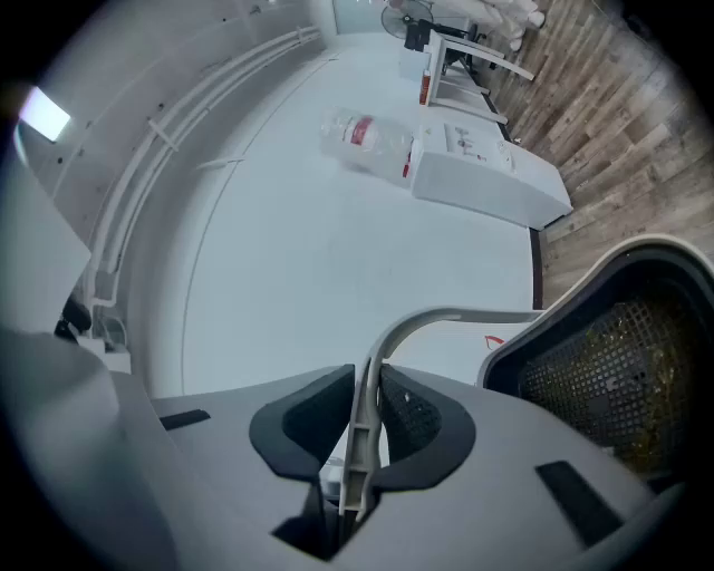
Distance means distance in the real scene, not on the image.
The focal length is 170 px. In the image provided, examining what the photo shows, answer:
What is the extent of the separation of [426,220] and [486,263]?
6.94 inches

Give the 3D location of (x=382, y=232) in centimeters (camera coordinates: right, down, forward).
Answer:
(5.0, -10.8, 35.9)

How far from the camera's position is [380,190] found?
38.9 centimetres

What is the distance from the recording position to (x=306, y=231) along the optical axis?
14.07 inches

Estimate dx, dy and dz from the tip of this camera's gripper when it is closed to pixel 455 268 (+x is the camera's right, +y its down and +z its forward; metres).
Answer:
(0.216, -0.082, 0.229)

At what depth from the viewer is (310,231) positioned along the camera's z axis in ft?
1.174

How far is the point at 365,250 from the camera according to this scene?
347 millimetres

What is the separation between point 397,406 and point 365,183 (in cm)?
44.9

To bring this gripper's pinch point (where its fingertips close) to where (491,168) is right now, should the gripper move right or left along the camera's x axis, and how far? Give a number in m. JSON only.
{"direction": "right", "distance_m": 0.326}

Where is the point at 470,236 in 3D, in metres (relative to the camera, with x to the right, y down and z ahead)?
(0.267, -0.108, 0.357)

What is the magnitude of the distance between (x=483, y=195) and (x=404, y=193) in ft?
0.679

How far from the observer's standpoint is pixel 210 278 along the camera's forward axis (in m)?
0.314

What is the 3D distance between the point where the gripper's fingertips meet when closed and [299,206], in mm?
383

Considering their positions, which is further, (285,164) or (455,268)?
(285,164)

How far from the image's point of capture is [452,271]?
0.334 m

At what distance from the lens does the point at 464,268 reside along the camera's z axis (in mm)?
336

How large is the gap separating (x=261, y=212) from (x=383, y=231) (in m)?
0.303

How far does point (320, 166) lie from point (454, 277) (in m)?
0.448

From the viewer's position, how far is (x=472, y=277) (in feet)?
1.084

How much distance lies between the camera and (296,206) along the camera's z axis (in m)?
0.376

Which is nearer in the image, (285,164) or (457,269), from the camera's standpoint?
(457,269)

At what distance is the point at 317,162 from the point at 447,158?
1.139 ft

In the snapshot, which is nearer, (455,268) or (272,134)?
(455,268)

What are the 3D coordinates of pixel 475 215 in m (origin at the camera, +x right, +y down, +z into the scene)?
(0.301, -0.171, 0.370)
